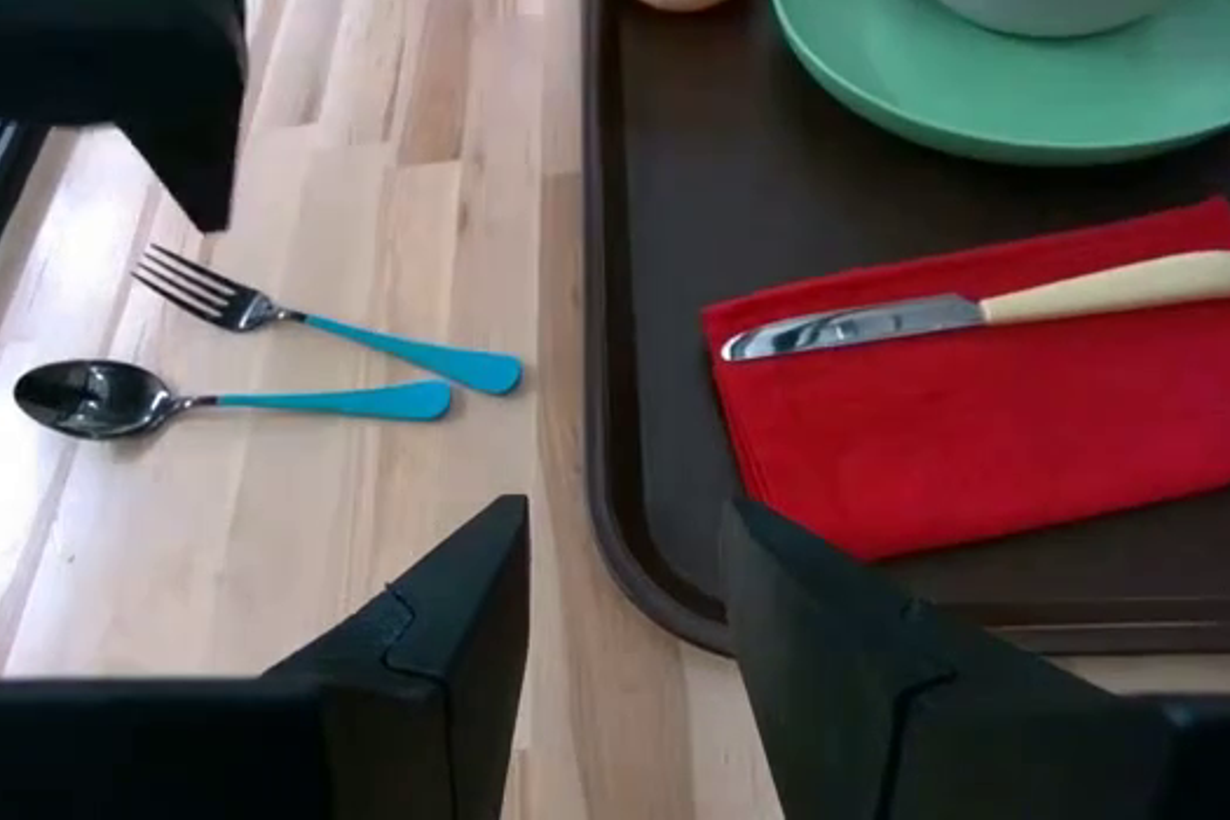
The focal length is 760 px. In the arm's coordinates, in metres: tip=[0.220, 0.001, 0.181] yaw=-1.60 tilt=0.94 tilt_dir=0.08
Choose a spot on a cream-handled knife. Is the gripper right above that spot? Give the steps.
Cream-handled knife: at (1196, 277)
Spot straight below the gripper: (680, 746)
Offset right in the picture ≈ 0.219 m
Offset up in the picture ≈ 0.162 m
Picture right, in the arm's axes = (cos(yaw), sin(yaw)) = (cos(-1.60), sin(-1.60)) = (-0.029, -1.000)
Picture up, in the arm's axes = (-sin(yaw), cos(yaw)) = (1.000, -0.029)
Move = offset right · picture right + offset up · picture up = 0.219 · (-0.029, -1.000) + 0.162 · (1.000, -0.029) = (0.156, -0.224) m
Goal = tip + move = (0.220, 0.001) + (0.156, -0.224) = (0.376, -0.223) m
Length of the move = √(0.156² + (-0.224)²) = 0.273 m
Lined up (within 0.02 m)? 0.273 ≥ 0.02, so no
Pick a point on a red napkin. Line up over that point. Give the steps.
Red napkin: at (940, 441)
Spot straight below the gripper: (680, 746)
Offset right in the picture ≈ 0.107 m
Offset up in the picture ≈ 0.101 m
Picture right, in the arm's axes = (cos(yaw), sin(yaw)) = (cos(-1.60), sin(-1.60)) = (-0.029, -1.000)
Picture up, in the arm's axes = (-sin(yaw), cos(yaw)) = (1.000, -0.029)
Move = offset right · picture right + offset up · picture up = 0.107 · (-0.029, -1.000) + 0.101 · (1.000, -0.029) = (0.098, -0.110) m
Goal = tip + move = (0.220, 0.001) + (0.098, -0.110) = (0.318, -0.109) m
Length of the move = √(0.098² + (-0.110)²) = 0.147 m
Lined up already (within 0.02 m)? 0.147 ≥ 0.02, so no
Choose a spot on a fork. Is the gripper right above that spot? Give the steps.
Fork: at (230, 305)
Spot straight below the gripper: (680, 746)
Offset right in the picture ≈ -0.205 m
Offset up in the picture ≈ 0.206 m
Picture right, in the arm's axes = (cos(yaw), sin(yaw)) = (cos(-1.60), sin(-1.60)) = (-0.029, -1.000)
Picture up, in the arm's axes = (-sin(yaw), cos(yaw)) = (1.000, -0.029)
Move = offset right · picture right + offset up · picture up = -0.205 · (-0.029, -1.000) + 0.206 · (1.000, -0.029) = (0.212, 0.199) m
Goal = tip + move = (0.220, 0.001) + (0.212, 0.199) = (0.432, 0.200) m
Length of the move = √(0.212² + 0.199²) = 0.291 m
Lined up (within 0.02 m)? 0.291 ≥ 0.02, so no
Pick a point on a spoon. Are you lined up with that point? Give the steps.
Spoon: at (97, 399)
Spot straight below the gripper: (680, 746)
Offset right in the picture ≈ -0.249 m
Offset up in the picture ≈ 0.148 m
Picture right, in the arm's axes = (cos(yaw), sin(yaw)) = (cos(-1.60), sin(-1.60)) = (-0.029, -1.000)
Picture up, in the arm's axes = (-sin(yaw), cos(yaw)) = (1.000, -0.029)
Move = offset right · picture right + offset up · picture up = -0.249 · (-0.029, -1.000) + 0.148 · (1.000, -0.029) = (0.155, 0.245) m
Goal = tip + move = (0.220, 0.001) + (0.155, 0.245) = (0.375, 0.246) m
Length of the move = √(0.155² + 0.245²) = 0.290 m
Lined up (within 0.02 m)? 0.290 ≥ 0.02, so no
